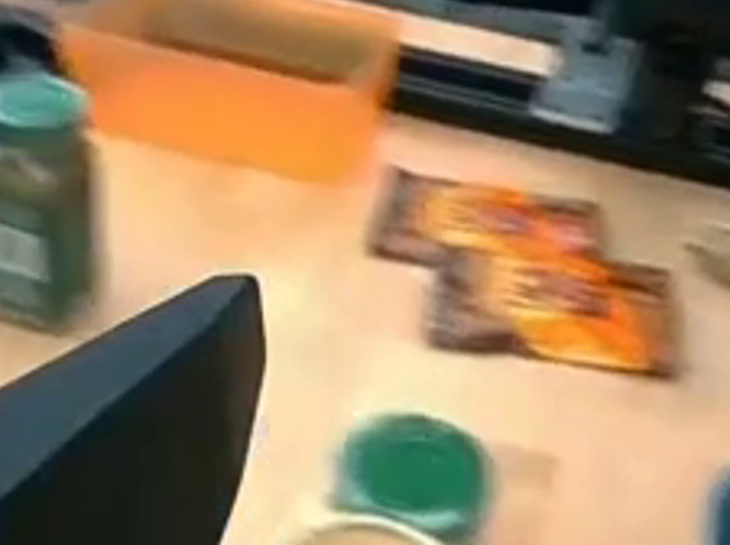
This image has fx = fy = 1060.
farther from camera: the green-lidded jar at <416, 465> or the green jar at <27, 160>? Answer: The green jar
